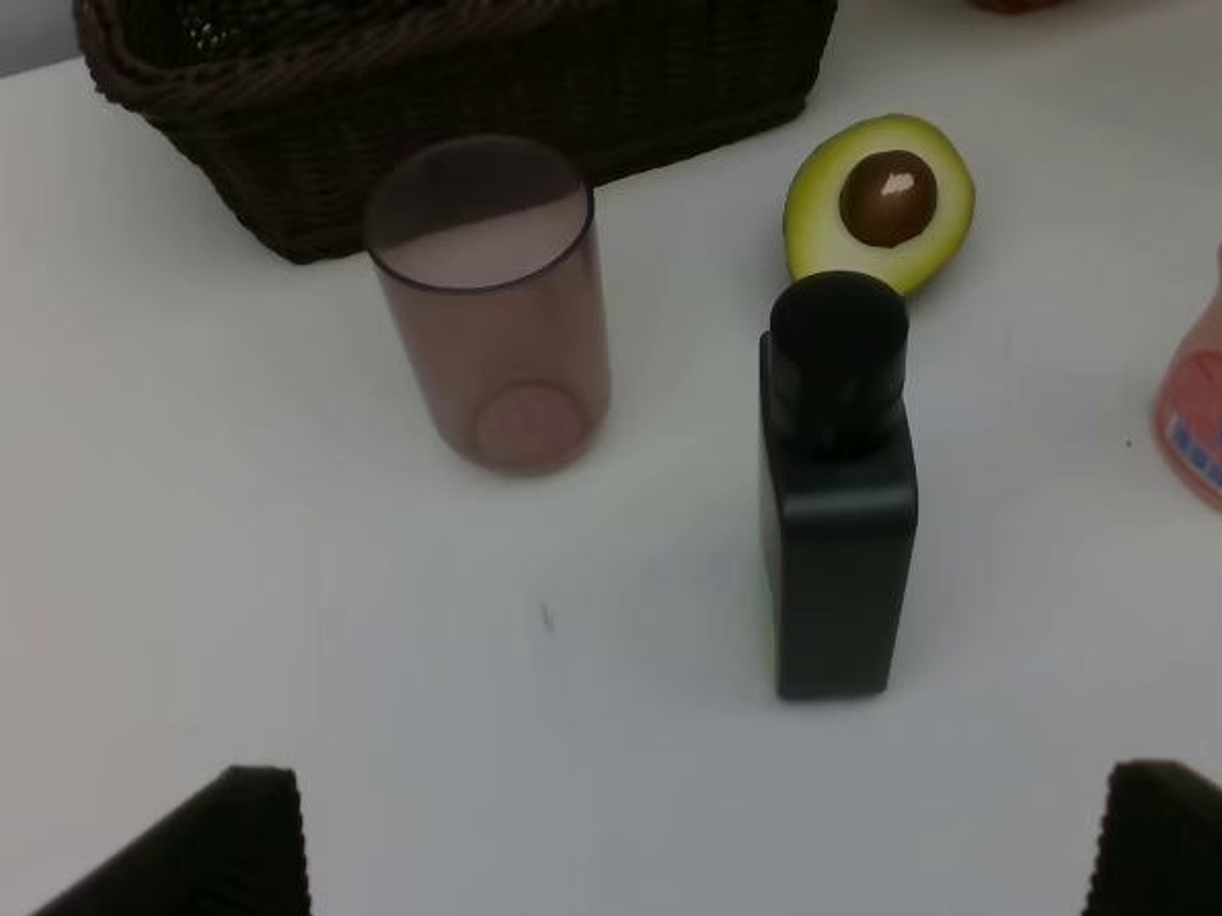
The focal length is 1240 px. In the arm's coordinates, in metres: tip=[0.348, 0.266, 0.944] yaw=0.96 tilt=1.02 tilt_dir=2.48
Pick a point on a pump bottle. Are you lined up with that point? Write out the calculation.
Pump bottle: at (836, 489)
Where the gripper would land, going straight down: below the image
Offset right in the image ~ 0.047 m
Offset up in the image ~ 0.125 m
Image right, in the arm's axes = (cos(yaw), sin(yaw)) = (cos(0.96), sin(0.96)) = (0.574, 0.819)
Image up, in the arm's axes = (-sin(yaw), cos(yaw)) = (-0.819, 0.574)
Move = offset right * image right + offset up * image up = 0.047 * (0.574, 0.819) + 0.125 * (-0.819, 0.574) = (-0.075, 0.110) m
New position = tip + move = (0.348, 0.266) + (-0.075, 0.110) = (0.273, 0.376) m
Length of the move = sqrt((-0.075)**2 + 0.110**2) = 0.133 m
Lined up (within 0.02 m)? 0.133 >= 0.02, so no
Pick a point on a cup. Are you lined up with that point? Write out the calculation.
Cup: at (489, 304)
Where the gripper would land, going straight down: below the image
Offset right in the image ~ -0.040 m
Offset up in the image ~ 0.198 m
Image right, in the arm's axes = (cos(yaw), sin(yaw)) = (cos(0.96), sin(0.96)) = (0.574, 0.819)
Image up, in the arm's axes = (-sin(yaw), cos(yaw)) = (-0.819, 0.574)
Move = offset right * image right + offset up * image up = -0.040 * (0.574, 0.819) + 0.198 * (-0.819, 0.574) = (-0.185, 0.081) m
New position = tip + move = (0.348, 0.266) + (-0.185, 0.081) = (0.163, 0.347) m
Length of the move = sqrt((-0.185)**2 + 0.081**2) = 0.202 m
Lined up (within 0.02 m)? 0.202 >= 0.02, so no
